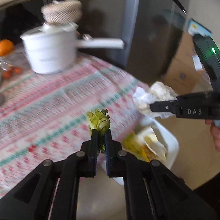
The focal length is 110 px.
[request] Using depth, how far is the spot at pixel 121,122 from the spot at pixel 82,61?
a) 0.20 m b) 0.12 m c) 0.33 m d) 0.07 m
[reply] c
[request] Is the distance from the camera to the green vegetable scrap at 99,120 smaller than the distance from the camera to the spot at pixel 28,108?
a) No b) Yes
[reply] b
[request] So how far away from us is the tissue at 154,96 in this picture?
a) 0.09 m b) 0.18 m
[reply] b
[request] I want to know how far the patterned tablecloth at 44,107 is from the camera.
a) 0.27 m b) 0.06 m c) 0.09 m d) 0.16 m
[reply] a
[request] Is the spot at pixel 121,122 nearer the camera than the bin at 172,140 is?
a) No b) Yes
[reply] b
[request] Figure out the depth difference between the spot at pixel 149,126 and the closer white pot at 49,49
a) 0.11 m b) 0.07 m
[reply] a
